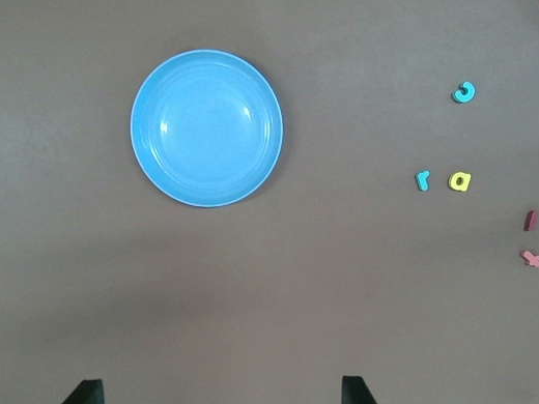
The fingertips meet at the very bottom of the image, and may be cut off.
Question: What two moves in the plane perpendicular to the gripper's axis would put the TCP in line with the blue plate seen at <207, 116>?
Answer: 5 cm left, 19 cm up

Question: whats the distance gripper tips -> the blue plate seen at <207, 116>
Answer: 43 cm

